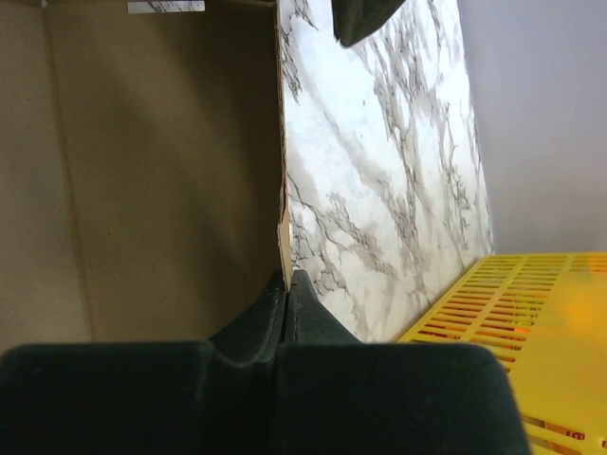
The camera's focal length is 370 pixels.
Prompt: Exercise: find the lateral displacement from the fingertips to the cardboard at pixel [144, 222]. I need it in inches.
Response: Left by 2.6 in.

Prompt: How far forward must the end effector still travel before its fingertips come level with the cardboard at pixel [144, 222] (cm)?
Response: 2.8 cm.

